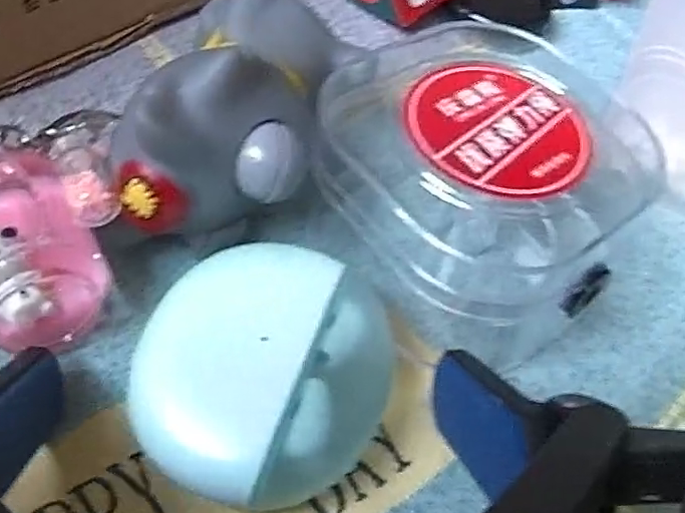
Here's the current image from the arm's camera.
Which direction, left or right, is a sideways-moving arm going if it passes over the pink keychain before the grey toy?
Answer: Right
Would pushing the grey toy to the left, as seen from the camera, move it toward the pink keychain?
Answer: Yes
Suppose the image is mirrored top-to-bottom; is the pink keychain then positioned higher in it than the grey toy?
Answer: Yes
